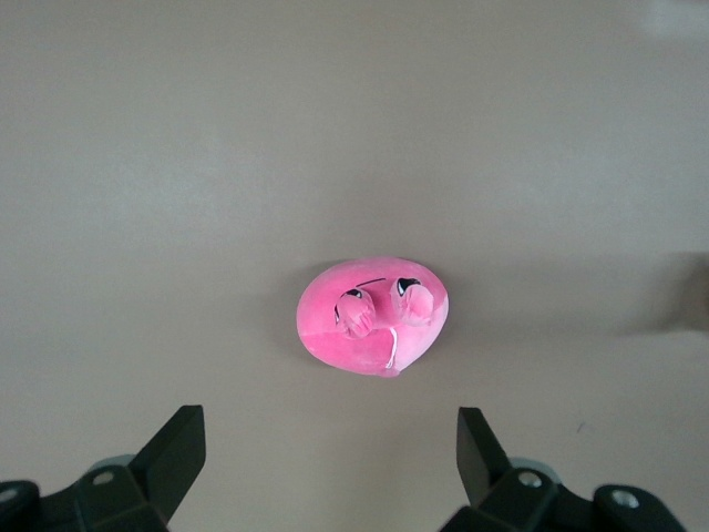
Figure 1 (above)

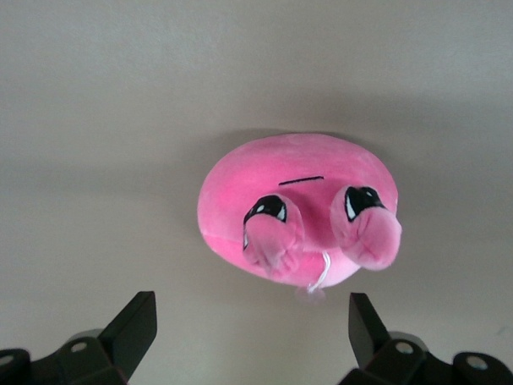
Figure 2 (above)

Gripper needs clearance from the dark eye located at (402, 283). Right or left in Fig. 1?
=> Left.
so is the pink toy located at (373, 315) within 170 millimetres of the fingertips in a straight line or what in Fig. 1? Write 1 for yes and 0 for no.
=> 0
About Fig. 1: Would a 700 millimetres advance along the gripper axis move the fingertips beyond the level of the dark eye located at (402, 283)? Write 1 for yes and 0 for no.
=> 1
